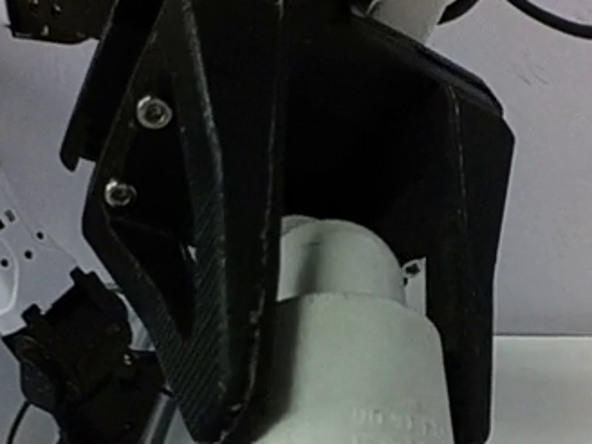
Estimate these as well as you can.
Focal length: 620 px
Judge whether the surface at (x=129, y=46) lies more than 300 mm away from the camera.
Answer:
No
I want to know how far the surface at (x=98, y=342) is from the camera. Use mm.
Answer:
419 mm or so.
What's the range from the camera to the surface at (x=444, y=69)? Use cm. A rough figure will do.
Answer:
15 cm from the camera.
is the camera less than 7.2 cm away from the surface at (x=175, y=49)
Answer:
No
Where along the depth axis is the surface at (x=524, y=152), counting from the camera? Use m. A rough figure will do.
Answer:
About 0.50 m from the camera.
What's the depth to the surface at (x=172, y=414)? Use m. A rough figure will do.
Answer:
Looks like 0.53 m.
